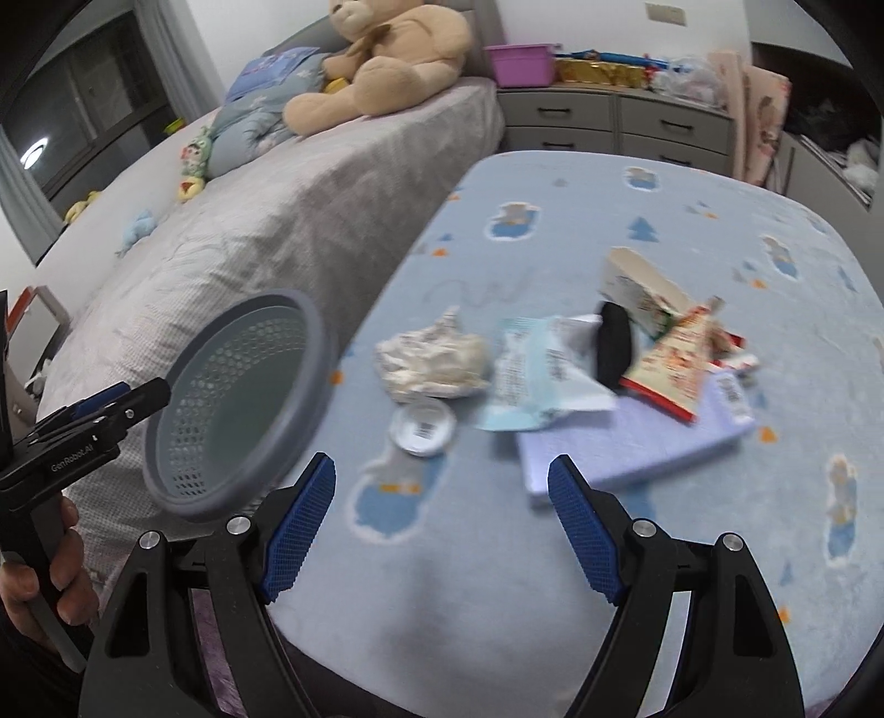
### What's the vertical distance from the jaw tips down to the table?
0.075 meters

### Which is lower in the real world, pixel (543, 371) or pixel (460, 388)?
Pixel (460, 388)

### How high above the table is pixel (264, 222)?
0.042 meters

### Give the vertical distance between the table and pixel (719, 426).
0.031 meters

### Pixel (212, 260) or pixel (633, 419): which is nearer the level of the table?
Pixel (633, 419)

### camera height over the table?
0.198 meters

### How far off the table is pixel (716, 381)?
0.032 meters

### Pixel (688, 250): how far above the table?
0.000 meters

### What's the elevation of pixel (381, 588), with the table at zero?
0.000 meters

